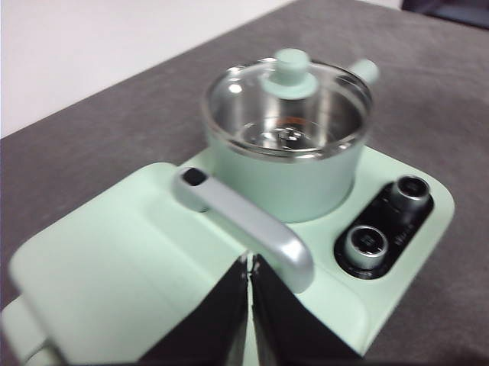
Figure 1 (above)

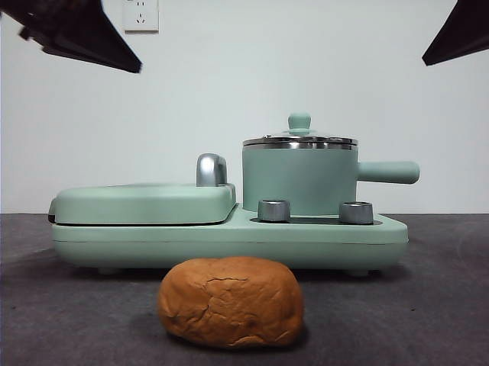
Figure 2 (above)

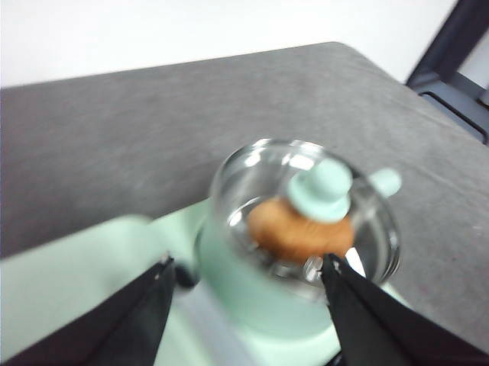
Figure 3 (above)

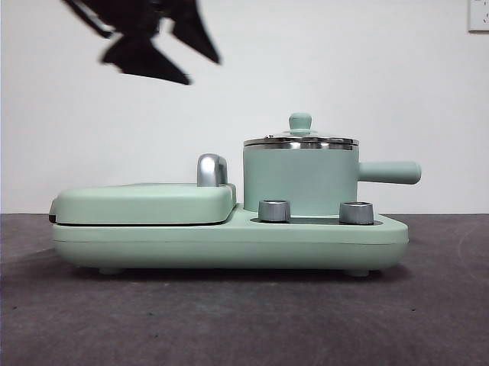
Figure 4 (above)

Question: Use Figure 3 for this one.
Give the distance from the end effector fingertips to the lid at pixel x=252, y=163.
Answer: 19.7 centimeters, roughly.

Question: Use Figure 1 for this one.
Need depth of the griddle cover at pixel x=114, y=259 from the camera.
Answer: The griddle cover at pixel x=114, y=259 sits about 28.1 centimeters away.

